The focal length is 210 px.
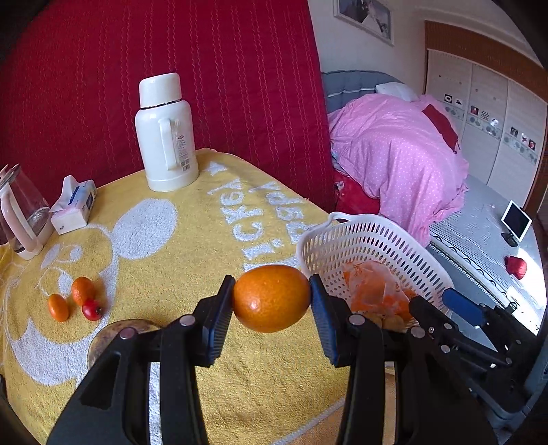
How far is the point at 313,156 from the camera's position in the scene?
107.1 cm

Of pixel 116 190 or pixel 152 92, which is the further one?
pixel 116 190

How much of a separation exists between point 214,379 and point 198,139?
2.691 ft

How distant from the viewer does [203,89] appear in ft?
2.276

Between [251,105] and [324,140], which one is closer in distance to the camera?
[251,105]

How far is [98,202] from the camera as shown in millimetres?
362

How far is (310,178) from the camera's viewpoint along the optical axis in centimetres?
110.6

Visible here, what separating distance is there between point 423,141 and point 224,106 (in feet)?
3.175

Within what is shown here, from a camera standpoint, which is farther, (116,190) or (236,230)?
(116,190)

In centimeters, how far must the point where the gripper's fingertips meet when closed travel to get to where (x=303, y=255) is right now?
8.5

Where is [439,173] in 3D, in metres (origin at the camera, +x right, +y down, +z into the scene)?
(0.801, -0.251, 0.743)

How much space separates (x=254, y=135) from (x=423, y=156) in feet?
2.613

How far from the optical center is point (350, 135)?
3.768 ft

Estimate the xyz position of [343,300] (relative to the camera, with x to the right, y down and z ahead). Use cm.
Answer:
(3.4, 3.5, 9.1)

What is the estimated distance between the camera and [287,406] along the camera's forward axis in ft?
0.451

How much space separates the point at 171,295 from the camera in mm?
226

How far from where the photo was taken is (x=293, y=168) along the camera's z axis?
1.029 m

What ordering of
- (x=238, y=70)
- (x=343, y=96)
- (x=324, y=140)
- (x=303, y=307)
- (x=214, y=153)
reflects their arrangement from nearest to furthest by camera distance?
(x=303, y=307) → (x=214, y=153) → (x=238, y=70) → (x=324, y=140) → (x=343, y=96)

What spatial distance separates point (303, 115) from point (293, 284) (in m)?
1.057

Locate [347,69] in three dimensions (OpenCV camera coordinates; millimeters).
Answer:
(610, -1261, 1267)

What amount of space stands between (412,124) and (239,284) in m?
1.295

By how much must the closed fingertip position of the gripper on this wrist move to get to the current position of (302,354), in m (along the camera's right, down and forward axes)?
(0.031, 0.094, 0.050)

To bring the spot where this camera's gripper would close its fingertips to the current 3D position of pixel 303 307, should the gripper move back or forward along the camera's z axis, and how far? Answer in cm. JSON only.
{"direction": "back", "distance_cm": 2.8}

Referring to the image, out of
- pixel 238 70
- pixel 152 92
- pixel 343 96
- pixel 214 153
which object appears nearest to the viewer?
pixel 152 92

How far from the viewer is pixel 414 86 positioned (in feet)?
6.757

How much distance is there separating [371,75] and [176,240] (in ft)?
6.481

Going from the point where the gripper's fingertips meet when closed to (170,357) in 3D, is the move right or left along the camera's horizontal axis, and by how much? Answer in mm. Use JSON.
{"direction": "left", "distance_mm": 33}
